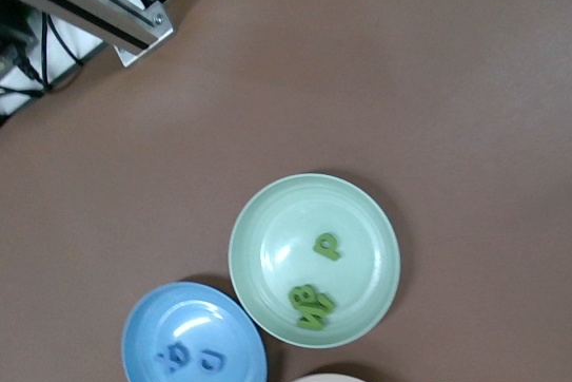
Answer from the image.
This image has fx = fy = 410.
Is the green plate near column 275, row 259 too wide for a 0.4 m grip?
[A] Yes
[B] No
[B] No
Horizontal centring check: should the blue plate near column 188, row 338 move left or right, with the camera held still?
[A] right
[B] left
[A] right
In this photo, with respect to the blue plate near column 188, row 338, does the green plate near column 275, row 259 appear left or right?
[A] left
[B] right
[B] right
